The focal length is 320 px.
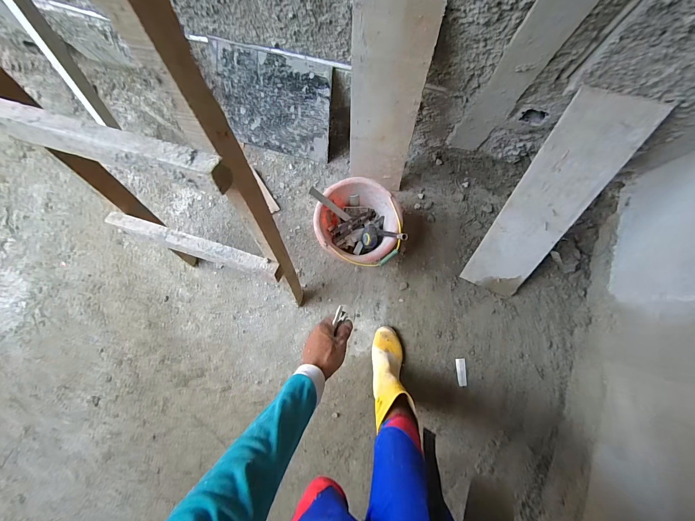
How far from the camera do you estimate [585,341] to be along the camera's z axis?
45.52 inches

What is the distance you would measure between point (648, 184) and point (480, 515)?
3.479 feet

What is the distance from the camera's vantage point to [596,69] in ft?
2.362

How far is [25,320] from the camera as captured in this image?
130.5cm

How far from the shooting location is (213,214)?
52.58 inches

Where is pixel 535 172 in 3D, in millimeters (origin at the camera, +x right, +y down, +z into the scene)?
(547, -255, 926)

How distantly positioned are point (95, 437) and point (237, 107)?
4.470 ft

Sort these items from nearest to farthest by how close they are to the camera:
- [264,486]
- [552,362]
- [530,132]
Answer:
[264,486] < [530,132] < [552,362]

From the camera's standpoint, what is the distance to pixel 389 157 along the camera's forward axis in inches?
44.87

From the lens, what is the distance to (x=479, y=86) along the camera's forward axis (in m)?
0.867

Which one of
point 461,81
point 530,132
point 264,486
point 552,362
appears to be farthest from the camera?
point 552,362

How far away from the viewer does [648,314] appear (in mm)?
933

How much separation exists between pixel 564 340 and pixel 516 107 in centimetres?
86.7

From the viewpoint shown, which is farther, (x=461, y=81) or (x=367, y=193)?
(x=367, y=193)

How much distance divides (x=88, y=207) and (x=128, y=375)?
29.06 inches

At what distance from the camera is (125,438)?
1.222 metres

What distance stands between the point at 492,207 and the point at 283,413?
1156mm

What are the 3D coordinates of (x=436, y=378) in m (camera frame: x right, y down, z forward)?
(0.334, 0.443, 1.193)

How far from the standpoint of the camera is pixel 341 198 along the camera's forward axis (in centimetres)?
116.9

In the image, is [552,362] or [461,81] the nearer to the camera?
[461,81]

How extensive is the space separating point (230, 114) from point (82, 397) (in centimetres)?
126.7

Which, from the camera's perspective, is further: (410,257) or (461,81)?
(410,257)

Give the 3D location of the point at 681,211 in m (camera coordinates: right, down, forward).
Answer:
(0.916, -0.133, 0.875)
